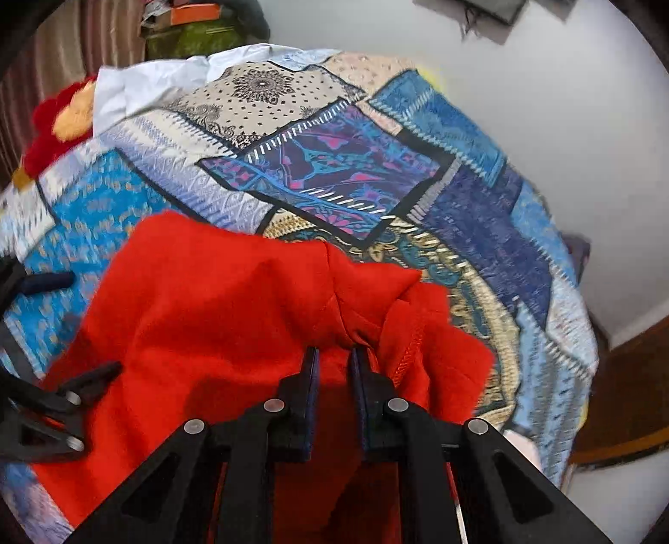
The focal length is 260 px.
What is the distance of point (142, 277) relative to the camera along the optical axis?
14.0cm

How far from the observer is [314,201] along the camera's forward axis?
0.218 m

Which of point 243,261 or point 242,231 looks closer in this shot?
point 243,261

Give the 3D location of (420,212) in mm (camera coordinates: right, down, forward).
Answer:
(79, -55, 230)

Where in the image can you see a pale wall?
[547,103]

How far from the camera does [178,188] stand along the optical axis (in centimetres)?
21.9

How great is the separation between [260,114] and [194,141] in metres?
0.104

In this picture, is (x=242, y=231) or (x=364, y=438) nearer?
(x=364, y=438)

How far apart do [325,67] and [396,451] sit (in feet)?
1.802

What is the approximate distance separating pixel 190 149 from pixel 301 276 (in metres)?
0.274

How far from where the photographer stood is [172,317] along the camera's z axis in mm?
121

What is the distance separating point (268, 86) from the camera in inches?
13.52

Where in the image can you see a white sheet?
[153,82]

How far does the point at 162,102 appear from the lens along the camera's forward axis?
32.3cm

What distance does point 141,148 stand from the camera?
0.244 metres

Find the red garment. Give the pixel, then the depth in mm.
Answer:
(214, 305), 117 mm

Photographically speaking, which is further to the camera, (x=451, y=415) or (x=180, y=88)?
(x=180, y=88)

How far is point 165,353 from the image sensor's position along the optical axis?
0.394ft

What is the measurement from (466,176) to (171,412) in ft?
1.473

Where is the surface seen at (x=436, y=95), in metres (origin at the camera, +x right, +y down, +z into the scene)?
(0.198, -0.349, 0.404)
